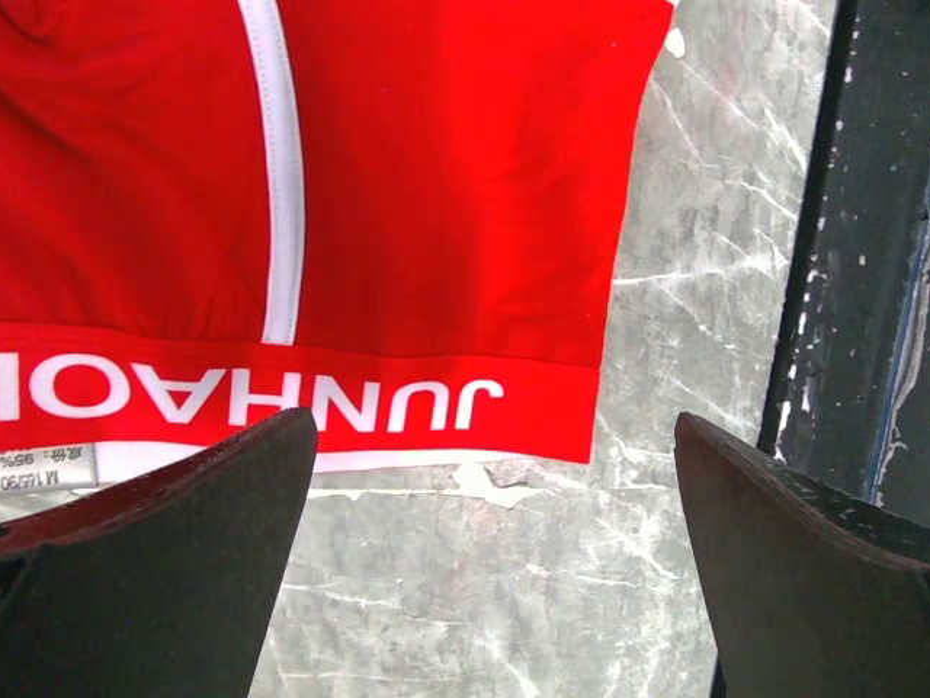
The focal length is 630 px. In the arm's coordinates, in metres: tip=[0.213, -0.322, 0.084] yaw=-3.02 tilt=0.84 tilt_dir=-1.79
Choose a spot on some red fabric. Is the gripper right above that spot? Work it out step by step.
Red fabric: pixel (86, 167)
Where the gripper would land: (434, 384)
Offset right in the picture ≈ -0.094 m
Offset up in the picture ≈ 0.064 m
Picture right, in the arm's axes = (cos(yaw), sin(yaw)) = (cos(-3.02), sin(-3.02)) = (-0.993, -0.121)
Picture up, in the arm's axes = (-sin(yaw), cos(yaw)) = (0.121, -0.993)
Move = offset right · picture right + offset up · picture up = -0.094 · (-0.993, -0.121) + 0.064 · (0.121, -0.993) = (0.101, -0.052) m
New position = tip + move = (0.213, -0.322) + (0.101, -0.052) = (0.314, -0.374) m
Distance to move = √(0.101² + (-0.052)²) = 0.114 m
Lined up (within 0.02 m)? 0.114 ≥ 0.02, so no
